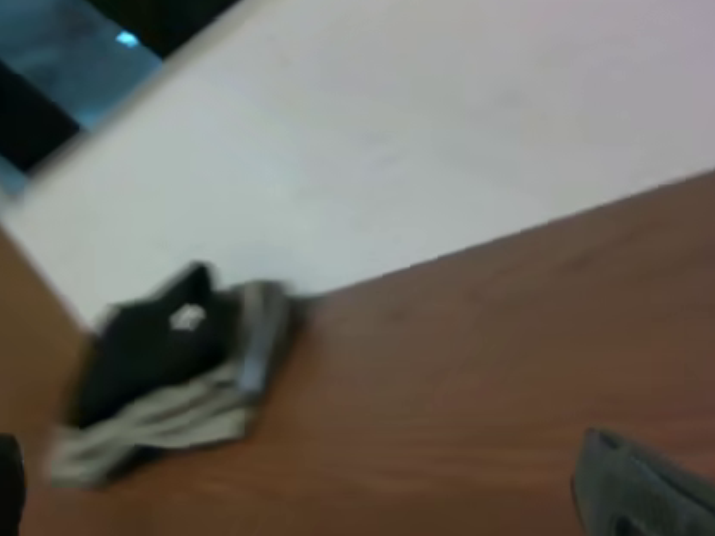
What is the depth value of the surface at <238, 416>? In centimetres, please. Leave out the unit. -> 55.7
Give me the range from the camera to the surface at <516, 202>. In centimetres, please. Leave out the unit. -> 60.5
What's the distance from my viewpoint to the surface at <242, 512>? In centimetres, please. Leave out the unit. -> 44.8
